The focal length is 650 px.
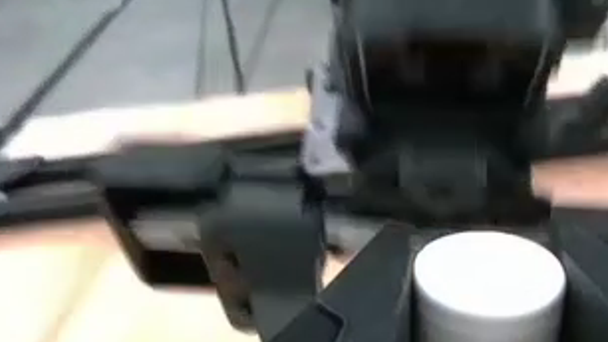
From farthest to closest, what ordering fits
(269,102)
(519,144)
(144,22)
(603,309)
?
(144,22), (269,102), (519,144), (603,309)

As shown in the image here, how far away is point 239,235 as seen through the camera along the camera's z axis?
17.2 cm

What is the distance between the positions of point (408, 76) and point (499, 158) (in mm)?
37

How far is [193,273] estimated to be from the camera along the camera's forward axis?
20.8cm

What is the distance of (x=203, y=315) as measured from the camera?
443mm

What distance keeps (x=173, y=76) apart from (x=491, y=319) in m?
2.768

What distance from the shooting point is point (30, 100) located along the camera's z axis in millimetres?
2861

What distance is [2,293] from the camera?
50.6cm

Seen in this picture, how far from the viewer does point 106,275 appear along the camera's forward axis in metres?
0.497

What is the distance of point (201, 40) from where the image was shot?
3018mm

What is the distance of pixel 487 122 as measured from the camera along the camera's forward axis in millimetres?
178

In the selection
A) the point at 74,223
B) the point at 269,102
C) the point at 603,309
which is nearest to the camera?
the point at 603,309

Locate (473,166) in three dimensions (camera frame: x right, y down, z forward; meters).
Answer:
(0.048, -0.001, 0.178)

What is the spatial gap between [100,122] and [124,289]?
0.791 ft

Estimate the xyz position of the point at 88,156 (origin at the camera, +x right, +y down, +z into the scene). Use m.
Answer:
(-0.184, -0.014, 0.607)

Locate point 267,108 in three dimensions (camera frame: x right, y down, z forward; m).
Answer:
(-0.032, -0.060, 0.627)

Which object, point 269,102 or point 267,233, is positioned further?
point 269,102

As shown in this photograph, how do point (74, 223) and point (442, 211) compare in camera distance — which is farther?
point (74, 223)

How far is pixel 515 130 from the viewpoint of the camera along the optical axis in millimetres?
177

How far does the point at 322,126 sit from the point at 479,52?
404 millimetres

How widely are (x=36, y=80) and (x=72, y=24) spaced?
641 mm

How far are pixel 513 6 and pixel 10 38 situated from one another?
12.292ft

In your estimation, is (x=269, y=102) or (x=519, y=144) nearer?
(x=519, y=144)
